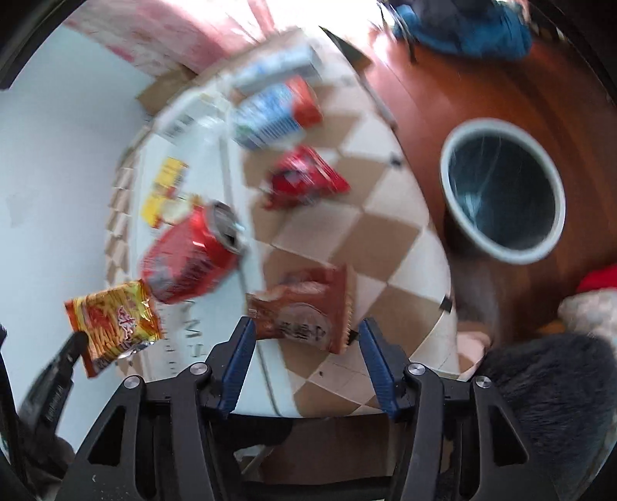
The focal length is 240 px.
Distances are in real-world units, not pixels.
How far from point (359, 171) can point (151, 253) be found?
21.1 centimetres

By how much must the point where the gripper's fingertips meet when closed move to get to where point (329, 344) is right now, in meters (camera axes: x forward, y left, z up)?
(0.024, -0.014, -0.019)

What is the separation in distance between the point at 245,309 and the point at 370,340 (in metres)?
0.148

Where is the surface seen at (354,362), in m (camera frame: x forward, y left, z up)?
(0.173, -0.037, -0.078)

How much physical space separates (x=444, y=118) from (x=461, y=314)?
589mm

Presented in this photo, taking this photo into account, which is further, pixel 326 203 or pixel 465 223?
pixel 465 223

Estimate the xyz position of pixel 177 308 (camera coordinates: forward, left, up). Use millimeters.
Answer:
(259, 159, -57)

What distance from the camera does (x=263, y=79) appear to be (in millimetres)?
223

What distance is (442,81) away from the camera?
56.1 centimetres

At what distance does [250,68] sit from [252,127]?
121 mm

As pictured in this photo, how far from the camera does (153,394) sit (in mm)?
61

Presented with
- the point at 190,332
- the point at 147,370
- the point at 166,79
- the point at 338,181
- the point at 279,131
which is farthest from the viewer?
the point at 166,79

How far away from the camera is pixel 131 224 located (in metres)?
0.343

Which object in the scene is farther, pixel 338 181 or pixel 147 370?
pixel 147 370

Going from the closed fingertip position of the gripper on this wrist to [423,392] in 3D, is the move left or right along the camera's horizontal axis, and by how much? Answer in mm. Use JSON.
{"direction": "right", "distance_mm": 37}

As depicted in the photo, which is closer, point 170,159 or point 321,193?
point 321,193

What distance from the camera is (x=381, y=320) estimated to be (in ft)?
0.555

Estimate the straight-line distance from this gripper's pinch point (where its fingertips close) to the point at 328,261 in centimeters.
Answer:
7.4

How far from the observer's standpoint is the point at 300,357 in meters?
0.191

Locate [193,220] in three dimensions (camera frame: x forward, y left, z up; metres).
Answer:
(0.180, 0.093, 0.035)

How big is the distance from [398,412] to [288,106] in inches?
9.41

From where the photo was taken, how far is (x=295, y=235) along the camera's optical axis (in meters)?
0.206

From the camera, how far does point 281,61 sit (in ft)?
0.672

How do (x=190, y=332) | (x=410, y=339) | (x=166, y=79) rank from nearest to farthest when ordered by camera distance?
(x=410, y=339)
(x=190, y=332)
(x=166, y=79)

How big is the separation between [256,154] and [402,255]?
0.182 m

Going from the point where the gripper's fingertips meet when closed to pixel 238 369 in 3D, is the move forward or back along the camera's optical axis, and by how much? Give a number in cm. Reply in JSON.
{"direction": "back", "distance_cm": 4.4}

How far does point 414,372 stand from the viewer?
0.073 metres
